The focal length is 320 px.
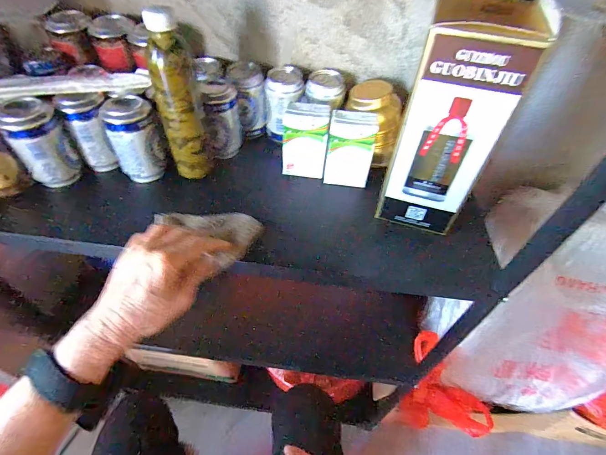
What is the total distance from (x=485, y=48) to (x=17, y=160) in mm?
577

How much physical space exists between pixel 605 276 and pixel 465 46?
55.7 centimetres

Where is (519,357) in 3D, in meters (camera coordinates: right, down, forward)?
(0.453, 0.272, 0.669)

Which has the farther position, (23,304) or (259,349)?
(259,349)

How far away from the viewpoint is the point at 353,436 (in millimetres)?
868

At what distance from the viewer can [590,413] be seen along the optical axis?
2.680 feet

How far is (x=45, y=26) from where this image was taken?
463 mm

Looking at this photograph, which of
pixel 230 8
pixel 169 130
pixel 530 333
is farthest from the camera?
pixel 530 333

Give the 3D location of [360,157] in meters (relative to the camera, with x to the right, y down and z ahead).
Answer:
(0.086, -0.105, 0.480)

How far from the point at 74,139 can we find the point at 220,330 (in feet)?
1.93

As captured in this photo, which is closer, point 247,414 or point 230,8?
point 230,8

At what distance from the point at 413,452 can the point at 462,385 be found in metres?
0.36

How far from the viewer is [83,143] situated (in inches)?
18.28

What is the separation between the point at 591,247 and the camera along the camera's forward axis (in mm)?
562

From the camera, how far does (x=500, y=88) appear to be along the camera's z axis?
11.89 inches

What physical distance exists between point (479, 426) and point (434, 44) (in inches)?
31.07

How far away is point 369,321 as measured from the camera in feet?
2.61

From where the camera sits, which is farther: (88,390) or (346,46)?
(346,46)

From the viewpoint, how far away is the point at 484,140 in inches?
13.38

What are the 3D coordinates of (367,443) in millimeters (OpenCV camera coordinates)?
(181, 601, 892)

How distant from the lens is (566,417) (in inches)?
33.92

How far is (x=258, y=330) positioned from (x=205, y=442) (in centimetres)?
34.2

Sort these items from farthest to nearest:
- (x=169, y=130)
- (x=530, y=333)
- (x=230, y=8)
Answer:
(x=530, y=333)
(x=230, y=8)
(x=169, y=130)
